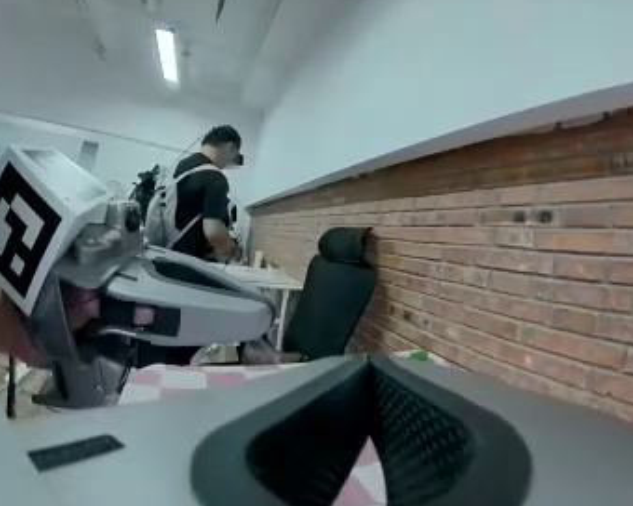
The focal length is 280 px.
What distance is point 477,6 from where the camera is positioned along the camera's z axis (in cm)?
57.7

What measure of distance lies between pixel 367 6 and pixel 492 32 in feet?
3.909

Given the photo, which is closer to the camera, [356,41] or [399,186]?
[399,186]

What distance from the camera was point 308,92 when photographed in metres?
2.106

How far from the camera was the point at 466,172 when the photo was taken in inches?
30.43

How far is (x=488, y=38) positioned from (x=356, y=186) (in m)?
0.961

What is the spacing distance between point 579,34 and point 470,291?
714mm

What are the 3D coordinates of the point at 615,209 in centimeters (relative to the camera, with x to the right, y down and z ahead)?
(60.7, -7.5, 37.4)

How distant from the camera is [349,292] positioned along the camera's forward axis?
1.127 metres

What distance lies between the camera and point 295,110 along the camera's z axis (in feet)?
7.838

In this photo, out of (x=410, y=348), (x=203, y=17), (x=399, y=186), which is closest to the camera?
(x=410, y=348)

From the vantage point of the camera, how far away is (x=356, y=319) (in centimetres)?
104.4

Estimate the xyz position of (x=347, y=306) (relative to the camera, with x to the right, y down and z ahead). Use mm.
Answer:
(117, 210, 1106)

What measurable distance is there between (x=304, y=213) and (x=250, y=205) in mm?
2021

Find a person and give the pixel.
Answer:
(205, 188)

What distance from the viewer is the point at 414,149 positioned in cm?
86.8

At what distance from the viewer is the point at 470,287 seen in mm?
734

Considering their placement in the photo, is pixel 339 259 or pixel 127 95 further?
pixel 127 95
